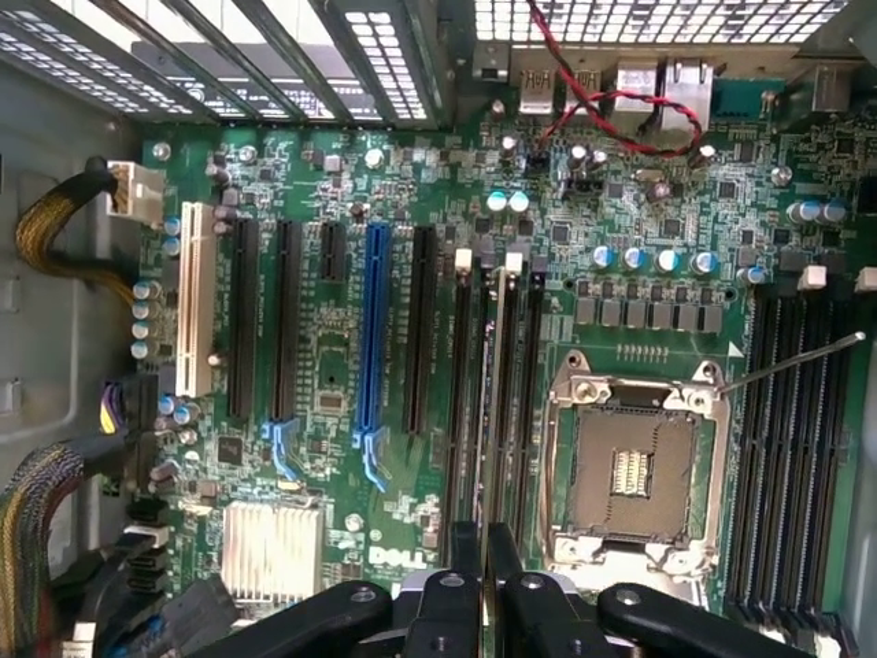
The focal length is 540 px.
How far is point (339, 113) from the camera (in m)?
0.225
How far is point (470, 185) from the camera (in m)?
0.235
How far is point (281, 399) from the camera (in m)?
0.241
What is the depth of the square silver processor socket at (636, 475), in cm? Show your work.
Physical size ~ 7.7 cm
Endpoints: (540, 467), (722, 483)
Apparent size = sqrt((722 - 540)**2 + (483 - 467)**2) = 183 px
Distance from the camera = focal length * physical size / apparent size = 540 * 7.7 / 183 = 22.7 cm
